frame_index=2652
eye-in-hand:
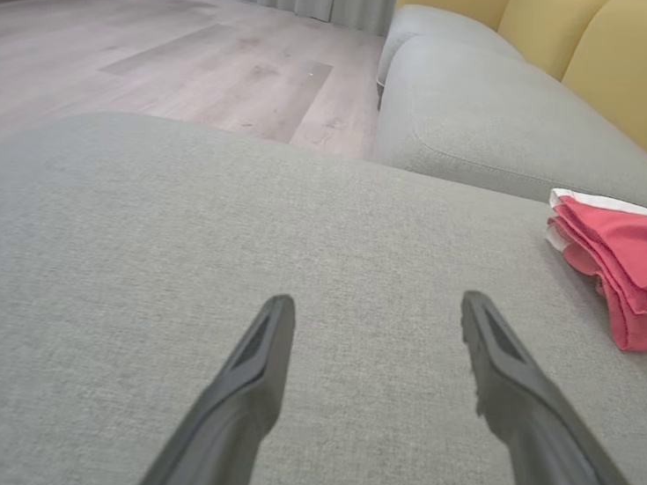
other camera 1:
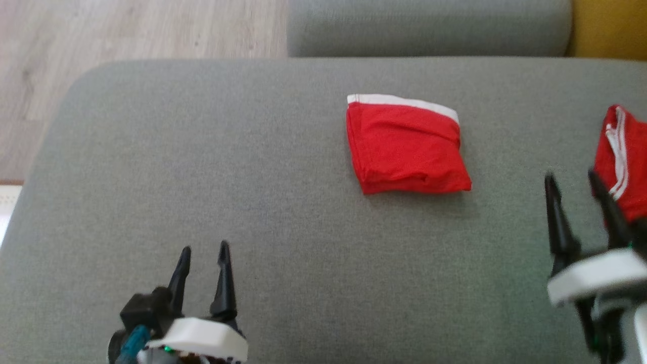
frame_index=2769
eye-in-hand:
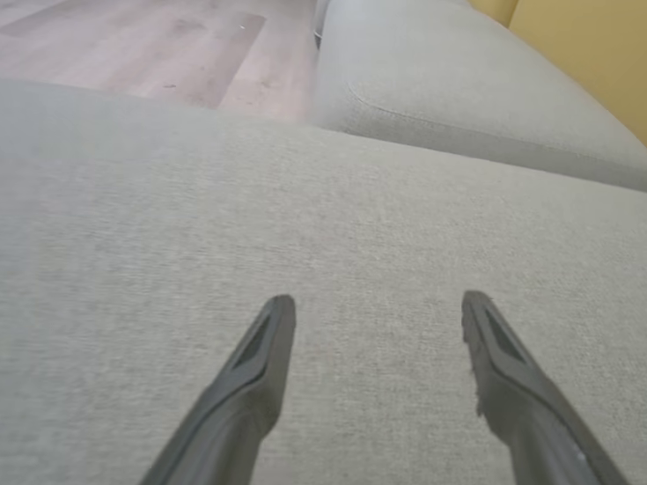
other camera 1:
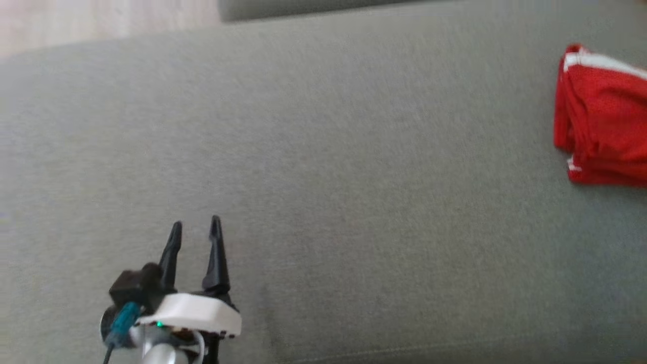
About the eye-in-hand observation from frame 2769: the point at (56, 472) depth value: 14.6 cm
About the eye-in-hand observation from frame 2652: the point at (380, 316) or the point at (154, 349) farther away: the point at (380, 316)
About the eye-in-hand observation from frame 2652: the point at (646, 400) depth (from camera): 22.6 cm
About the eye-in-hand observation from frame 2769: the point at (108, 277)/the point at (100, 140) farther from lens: the point at (100, 140)
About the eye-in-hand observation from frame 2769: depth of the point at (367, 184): 31.8 cm
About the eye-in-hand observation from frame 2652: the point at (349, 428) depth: 19.7 cm
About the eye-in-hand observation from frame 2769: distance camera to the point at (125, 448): 15.4 cm
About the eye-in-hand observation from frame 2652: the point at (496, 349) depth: 8.2 cm
